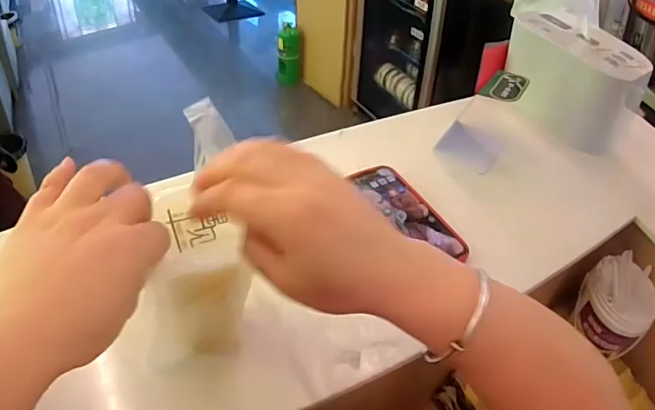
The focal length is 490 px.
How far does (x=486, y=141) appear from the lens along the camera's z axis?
687mm

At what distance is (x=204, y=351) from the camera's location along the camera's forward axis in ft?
1.23

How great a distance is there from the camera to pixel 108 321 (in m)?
0.21

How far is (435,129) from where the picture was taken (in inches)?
27.80

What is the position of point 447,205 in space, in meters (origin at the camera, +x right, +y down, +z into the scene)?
(0.145, -0.001, 0.575)

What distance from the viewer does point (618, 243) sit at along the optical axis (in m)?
0.67

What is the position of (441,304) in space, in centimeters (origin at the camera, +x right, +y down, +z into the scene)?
(6.3, 5.2, 25.9)

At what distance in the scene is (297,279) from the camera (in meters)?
0.26

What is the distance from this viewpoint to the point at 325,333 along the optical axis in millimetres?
423

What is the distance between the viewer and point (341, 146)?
64.5 centimetres

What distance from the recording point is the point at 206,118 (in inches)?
12.76
